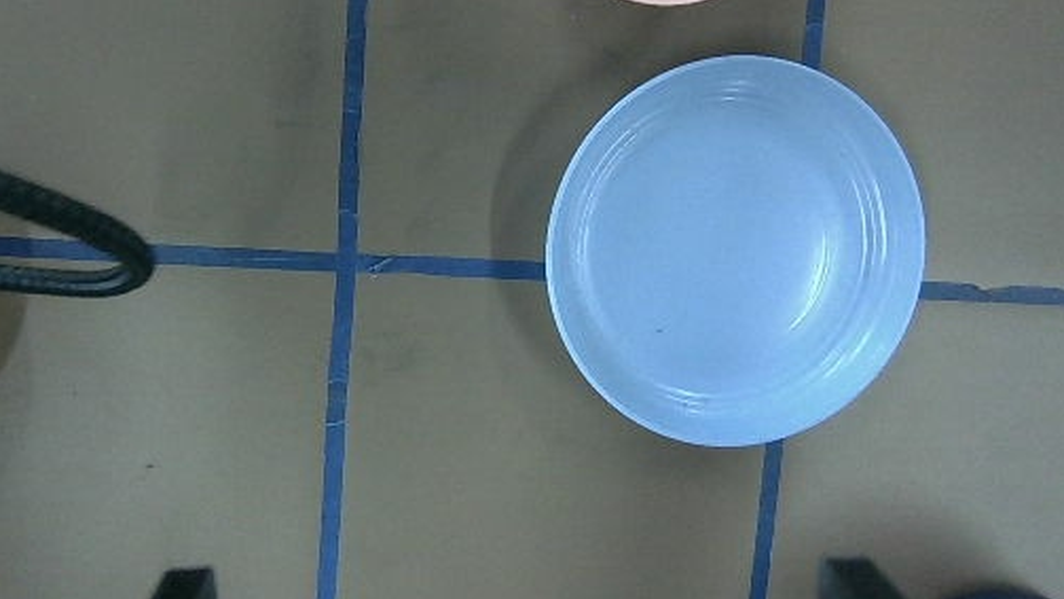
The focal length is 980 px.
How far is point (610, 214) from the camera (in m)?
0.51
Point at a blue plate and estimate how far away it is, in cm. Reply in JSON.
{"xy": [737, 229], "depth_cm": 52.1}
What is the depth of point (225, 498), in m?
0.51
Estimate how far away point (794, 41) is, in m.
0.52
